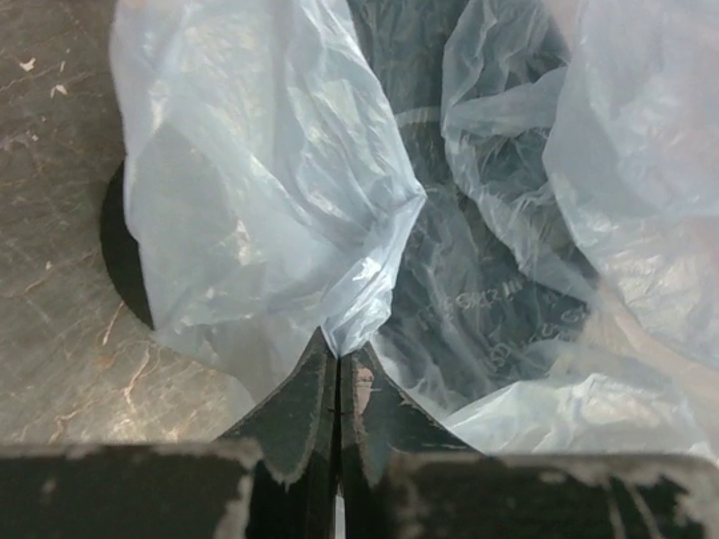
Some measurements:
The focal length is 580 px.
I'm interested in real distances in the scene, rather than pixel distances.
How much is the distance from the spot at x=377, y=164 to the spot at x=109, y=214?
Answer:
About 315 mm.
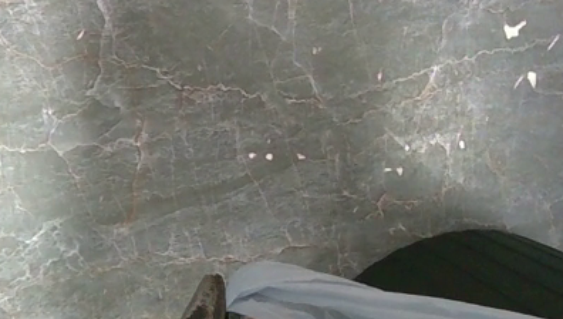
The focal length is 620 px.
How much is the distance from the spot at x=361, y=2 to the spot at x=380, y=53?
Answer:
About 22 mm.
